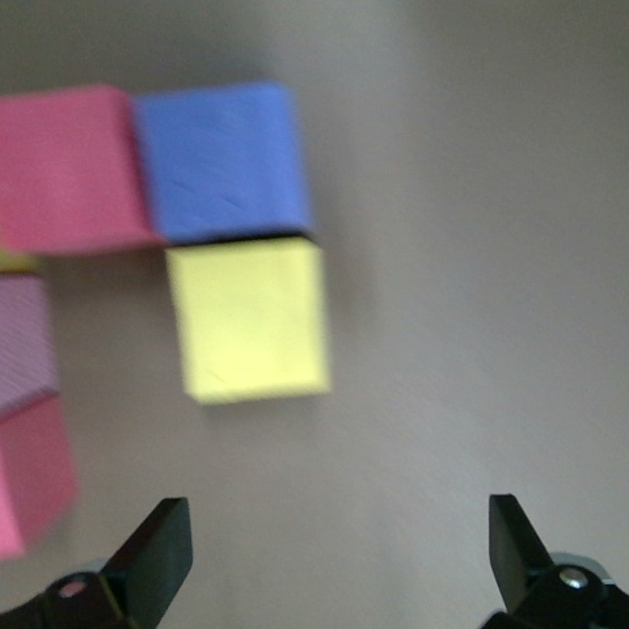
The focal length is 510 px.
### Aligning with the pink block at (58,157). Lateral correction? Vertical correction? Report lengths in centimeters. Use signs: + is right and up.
(-11.7, 11.9)

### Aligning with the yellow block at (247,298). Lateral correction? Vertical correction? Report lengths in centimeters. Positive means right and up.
(-4.3, 6.1)

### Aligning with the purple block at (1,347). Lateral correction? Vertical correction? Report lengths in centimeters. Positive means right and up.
(-15.8, 3.8)

